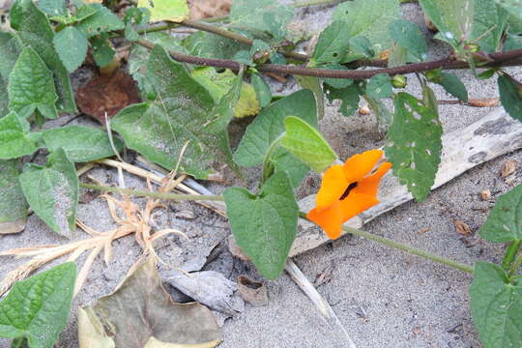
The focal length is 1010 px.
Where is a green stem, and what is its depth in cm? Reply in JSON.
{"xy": [403, 248], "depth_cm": 49.2}
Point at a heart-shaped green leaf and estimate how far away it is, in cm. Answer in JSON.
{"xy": [264, 222], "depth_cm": 46.8}
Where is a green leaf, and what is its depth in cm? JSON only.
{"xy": [177, 120], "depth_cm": 54.6}
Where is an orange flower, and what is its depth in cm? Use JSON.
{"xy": [348, 190], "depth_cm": 47.2}
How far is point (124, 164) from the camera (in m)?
0.556
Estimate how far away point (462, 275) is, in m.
0.501
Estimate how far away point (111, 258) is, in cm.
51.5
